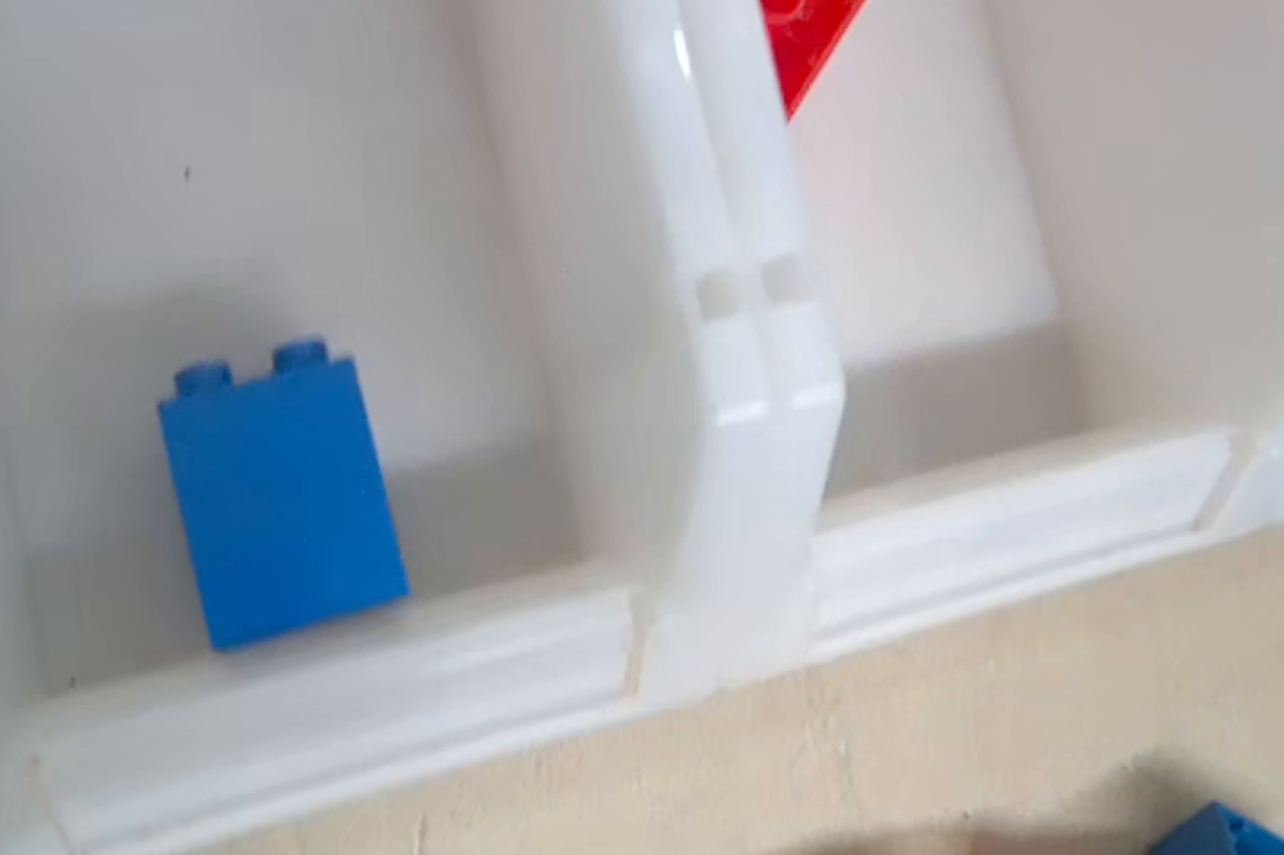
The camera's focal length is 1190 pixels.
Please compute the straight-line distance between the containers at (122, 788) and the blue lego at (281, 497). About 0.046 metres, straight-line.
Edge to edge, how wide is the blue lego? It measures about 0.031 metres.
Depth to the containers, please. It's roughly 0.173 metres from the lens.
